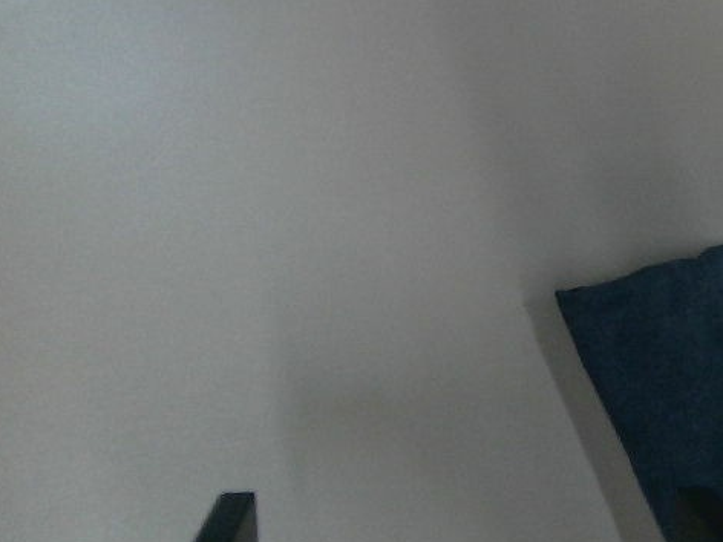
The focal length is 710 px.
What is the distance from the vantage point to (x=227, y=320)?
0.227 meters

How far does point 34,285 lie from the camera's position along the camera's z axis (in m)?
0.232

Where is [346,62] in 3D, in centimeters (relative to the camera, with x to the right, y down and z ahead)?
(-0.5, -7.6, 25.7)

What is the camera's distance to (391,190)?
0.240m

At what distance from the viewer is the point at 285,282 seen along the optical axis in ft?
0.757

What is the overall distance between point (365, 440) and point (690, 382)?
0.330 feet

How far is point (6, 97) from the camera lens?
0.835 feet

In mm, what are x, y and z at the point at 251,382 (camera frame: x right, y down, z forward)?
(-33, 34, 220)

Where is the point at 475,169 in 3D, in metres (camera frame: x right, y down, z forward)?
(0.039, -0.035, 0.242)

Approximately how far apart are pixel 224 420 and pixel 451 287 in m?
0.081

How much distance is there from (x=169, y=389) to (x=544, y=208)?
13.3 cm

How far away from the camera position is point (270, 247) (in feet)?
0.770

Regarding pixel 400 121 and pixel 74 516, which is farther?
pixel 400 121

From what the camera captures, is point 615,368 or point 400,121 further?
point 400,121

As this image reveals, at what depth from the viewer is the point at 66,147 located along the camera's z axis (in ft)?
0.813

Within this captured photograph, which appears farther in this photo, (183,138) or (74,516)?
(183,138)

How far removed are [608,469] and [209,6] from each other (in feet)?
0.691

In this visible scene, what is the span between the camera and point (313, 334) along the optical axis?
0.736 feet

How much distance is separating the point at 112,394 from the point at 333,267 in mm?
76

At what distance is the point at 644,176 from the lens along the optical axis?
0.239 meters

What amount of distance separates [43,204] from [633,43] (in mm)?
215
